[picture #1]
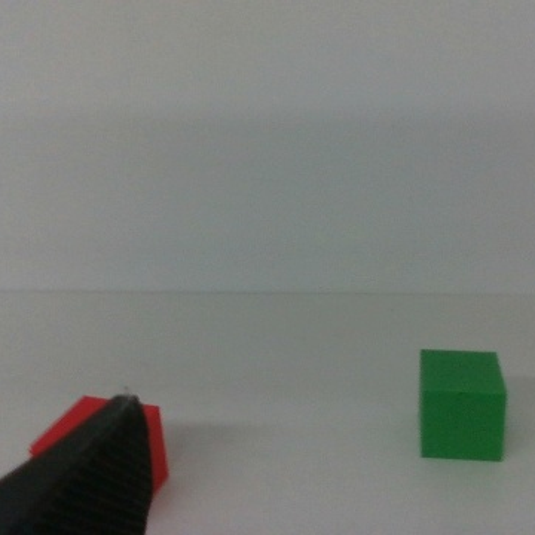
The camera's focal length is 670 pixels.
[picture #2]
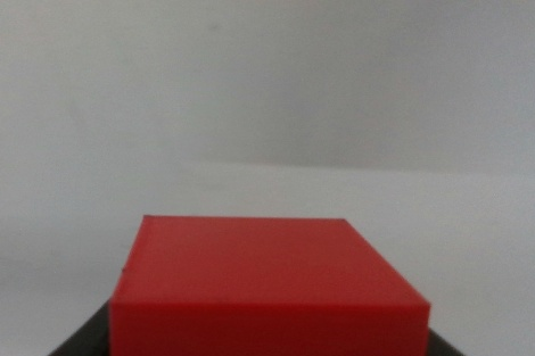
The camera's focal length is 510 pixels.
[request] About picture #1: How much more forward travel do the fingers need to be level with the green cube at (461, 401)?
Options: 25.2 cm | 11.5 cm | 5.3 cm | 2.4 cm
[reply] 25.2 cm
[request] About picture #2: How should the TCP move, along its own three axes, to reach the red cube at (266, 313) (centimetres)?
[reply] 0.2 cm right, then 1.8 cm up, then 1.7 cm back
